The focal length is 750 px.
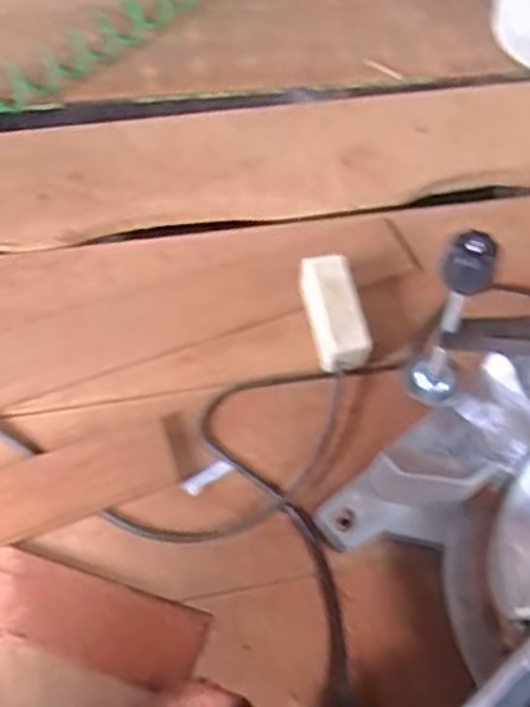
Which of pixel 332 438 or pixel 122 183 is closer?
pixel 332 438

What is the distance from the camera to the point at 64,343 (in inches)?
29.85

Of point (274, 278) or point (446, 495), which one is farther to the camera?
point (274, 278)

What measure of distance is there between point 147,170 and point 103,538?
42.6cm

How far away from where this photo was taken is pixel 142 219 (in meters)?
0.837

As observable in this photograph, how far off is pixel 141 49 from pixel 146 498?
61.1cm

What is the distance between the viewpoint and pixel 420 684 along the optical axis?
58.7 centimetres

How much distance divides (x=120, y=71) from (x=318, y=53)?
0.256m

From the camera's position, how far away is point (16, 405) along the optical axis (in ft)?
2.363

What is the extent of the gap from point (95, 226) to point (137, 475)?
11.91 inches

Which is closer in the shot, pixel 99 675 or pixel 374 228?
pixel 99 675

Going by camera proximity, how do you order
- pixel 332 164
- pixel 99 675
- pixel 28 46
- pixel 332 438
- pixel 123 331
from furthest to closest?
pixel 28 46, pixel 332 164, pixel 123 331, pixel 332 438, pixel 99 675

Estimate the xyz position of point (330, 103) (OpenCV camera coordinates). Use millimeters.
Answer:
(81, -306, 913)

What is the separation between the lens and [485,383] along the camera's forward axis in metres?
0.631

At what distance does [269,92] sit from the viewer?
0.947m

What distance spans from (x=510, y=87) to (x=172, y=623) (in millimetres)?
752

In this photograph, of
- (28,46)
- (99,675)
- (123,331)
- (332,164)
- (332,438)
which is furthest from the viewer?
(28,46)

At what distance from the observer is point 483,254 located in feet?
1.537

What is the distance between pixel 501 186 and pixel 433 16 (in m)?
0.358

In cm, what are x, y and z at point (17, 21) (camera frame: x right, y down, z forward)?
(-33.0, -44.6, 103.7)

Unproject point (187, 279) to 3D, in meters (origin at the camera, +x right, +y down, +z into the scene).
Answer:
(-0.080, -0.078, 0.801)

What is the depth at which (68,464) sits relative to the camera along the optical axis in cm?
67.0

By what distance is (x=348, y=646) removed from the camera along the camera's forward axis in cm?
59.9
